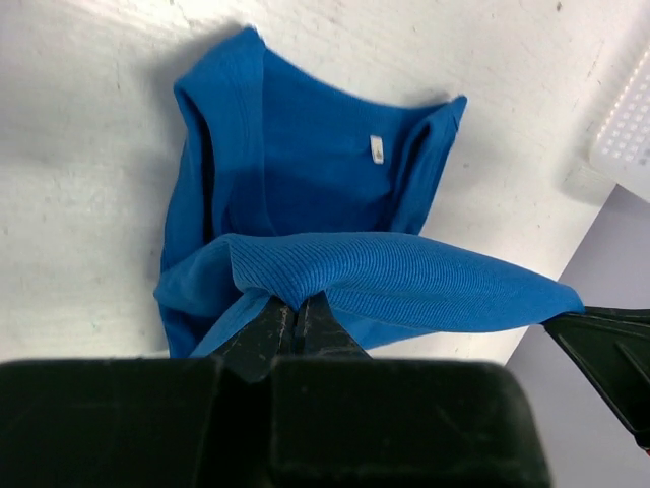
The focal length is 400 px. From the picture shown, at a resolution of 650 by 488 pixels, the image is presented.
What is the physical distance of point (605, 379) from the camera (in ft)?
0.73

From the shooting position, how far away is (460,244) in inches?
16.30

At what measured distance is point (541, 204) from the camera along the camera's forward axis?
48.0cm

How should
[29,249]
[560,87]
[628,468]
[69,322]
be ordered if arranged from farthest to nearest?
[628,468] → [560,87] → [69,322] → [29,249]

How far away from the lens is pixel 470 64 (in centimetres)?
29.2

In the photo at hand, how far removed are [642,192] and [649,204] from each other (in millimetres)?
242

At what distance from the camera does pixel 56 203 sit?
0.18 meters

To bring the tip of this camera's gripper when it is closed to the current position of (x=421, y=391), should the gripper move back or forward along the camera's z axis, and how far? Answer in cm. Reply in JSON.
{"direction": "back", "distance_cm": 11.6}

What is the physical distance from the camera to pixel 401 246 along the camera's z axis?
0.16 metres

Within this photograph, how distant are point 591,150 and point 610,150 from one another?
2.4 centimetres

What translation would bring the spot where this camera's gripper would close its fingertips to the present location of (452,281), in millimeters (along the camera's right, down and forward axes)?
(61, -3, 15)

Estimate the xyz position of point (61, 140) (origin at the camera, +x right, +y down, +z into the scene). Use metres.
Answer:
(-0.111, -0.046, 0.170)

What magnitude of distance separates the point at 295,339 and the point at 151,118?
0.472 ft

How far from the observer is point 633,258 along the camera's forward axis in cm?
62.6

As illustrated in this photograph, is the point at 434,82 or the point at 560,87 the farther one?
the point at 560,87

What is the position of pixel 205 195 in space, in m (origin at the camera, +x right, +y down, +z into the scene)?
(-0.059, -0.027, 0.210)

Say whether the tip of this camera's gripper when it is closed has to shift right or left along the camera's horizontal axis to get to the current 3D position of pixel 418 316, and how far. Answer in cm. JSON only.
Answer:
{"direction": "right", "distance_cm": 4.8}

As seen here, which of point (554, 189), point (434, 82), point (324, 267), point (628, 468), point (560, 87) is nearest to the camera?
point (324, 267)

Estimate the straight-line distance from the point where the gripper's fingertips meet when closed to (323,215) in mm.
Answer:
134

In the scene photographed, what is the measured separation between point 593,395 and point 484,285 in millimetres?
675

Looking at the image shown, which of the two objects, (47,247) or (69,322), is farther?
(69,322)

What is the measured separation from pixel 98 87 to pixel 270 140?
0.09 m

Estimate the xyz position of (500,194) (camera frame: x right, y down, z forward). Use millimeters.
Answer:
(190, -55, 411)

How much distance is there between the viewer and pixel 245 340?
3.58 inches

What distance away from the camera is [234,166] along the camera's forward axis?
20.8cm

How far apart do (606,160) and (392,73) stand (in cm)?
35.5
